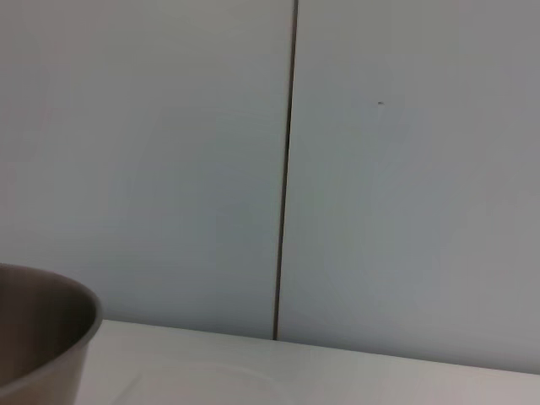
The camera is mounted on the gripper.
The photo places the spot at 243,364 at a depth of 46 centimetres.
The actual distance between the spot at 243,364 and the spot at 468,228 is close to 24 centimetres.
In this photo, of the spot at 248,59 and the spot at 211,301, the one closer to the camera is the spot at 248,59.
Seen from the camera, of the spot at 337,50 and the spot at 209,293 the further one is the spot at 209,293.
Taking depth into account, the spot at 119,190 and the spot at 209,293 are 14 centimetres apart.
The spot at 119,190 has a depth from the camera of 50 centimetres.
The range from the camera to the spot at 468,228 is 47 centimetres.
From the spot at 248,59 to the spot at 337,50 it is 8 centimetres.
